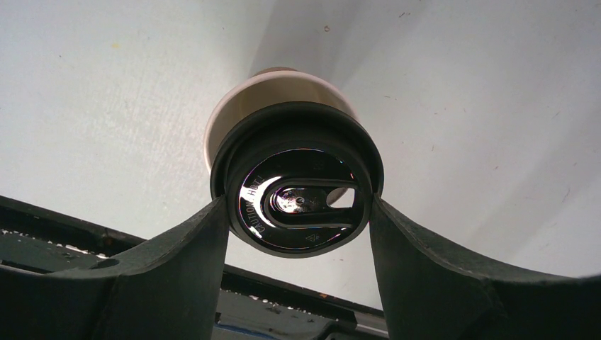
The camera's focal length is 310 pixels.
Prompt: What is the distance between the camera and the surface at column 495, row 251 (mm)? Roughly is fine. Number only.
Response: 361

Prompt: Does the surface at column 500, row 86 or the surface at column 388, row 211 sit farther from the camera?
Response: surface at column 500, row 86

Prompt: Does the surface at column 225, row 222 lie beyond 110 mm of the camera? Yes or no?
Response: yes

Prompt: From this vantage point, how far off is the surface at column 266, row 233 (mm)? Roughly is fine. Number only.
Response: 153

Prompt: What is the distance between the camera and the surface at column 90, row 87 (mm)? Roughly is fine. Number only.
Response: 226

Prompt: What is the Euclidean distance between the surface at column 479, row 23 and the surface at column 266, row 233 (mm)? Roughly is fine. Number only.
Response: 227

